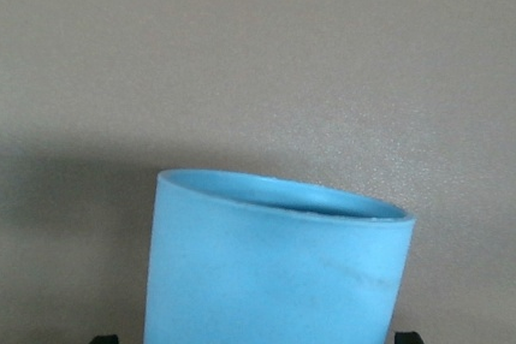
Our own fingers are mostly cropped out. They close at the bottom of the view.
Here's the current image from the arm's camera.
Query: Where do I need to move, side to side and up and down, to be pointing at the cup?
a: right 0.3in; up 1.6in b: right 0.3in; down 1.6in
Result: a
